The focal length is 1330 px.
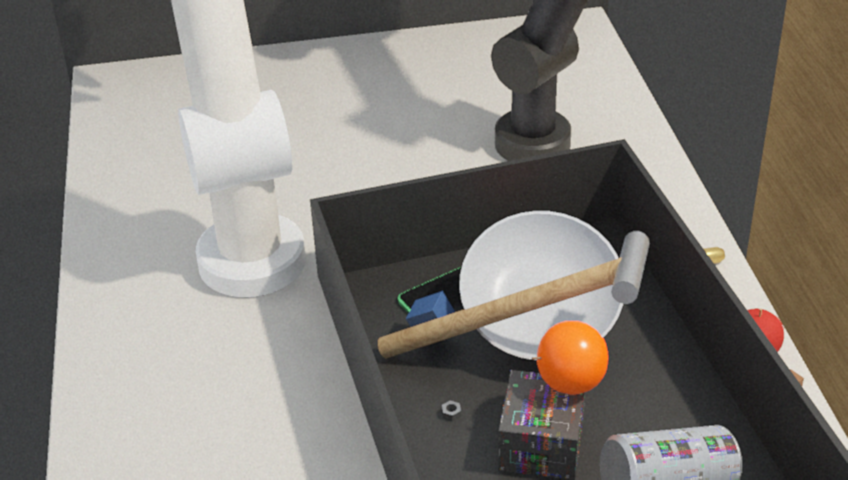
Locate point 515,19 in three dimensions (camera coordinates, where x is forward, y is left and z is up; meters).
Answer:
(2.126, -0.147, 0.353)

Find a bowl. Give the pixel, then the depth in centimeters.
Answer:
(531, 263), 155.2 centimeters

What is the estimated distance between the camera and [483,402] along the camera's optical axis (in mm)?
1465

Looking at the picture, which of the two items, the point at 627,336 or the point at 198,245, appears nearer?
the point at 627,336

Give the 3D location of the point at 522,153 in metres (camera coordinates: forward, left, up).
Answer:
(1.796, -0.133, 0.117)

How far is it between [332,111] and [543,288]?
62.4 cm

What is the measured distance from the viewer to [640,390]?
1.472m

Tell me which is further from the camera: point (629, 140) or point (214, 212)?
point (629, 140)

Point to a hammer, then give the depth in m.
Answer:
(531,299), 1.425 m

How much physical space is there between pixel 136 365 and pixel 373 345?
0.274 m

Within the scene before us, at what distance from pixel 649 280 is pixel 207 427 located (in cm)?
55.9

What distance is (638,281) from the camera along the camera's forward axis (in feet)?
4.429

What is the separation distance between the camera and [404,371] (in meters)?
1.506

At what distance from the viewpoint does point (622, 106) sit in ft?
6.302

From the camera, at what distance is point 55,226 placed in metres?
3.159

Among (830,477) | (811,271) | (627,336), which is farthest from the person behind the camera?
(811,271)

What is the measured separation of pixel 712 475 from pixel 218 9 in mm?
721

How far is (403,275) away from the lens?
163.7 centimetres

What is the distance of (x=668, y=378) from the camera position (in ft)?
4.872
